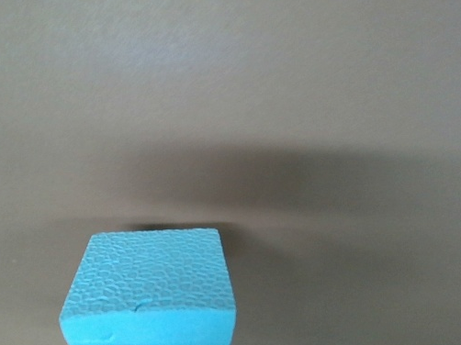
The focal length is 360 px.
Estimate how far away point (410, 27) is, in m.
0.167
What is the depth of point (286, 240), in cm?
20.8
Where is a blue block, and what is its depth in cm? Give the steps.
Pixel: (149, 313)
Endpoints: (64, 336), (234, 328)
Size in pixels = √((234 − 64)² + (336 − 328)²) = 170 px
True size ≈ 5.7 cm
Distance from the camera = focal length × true size / size in pixels = 360 × 5.7 / 170 = 12.1 cm
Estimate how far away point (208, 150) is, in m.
0.195
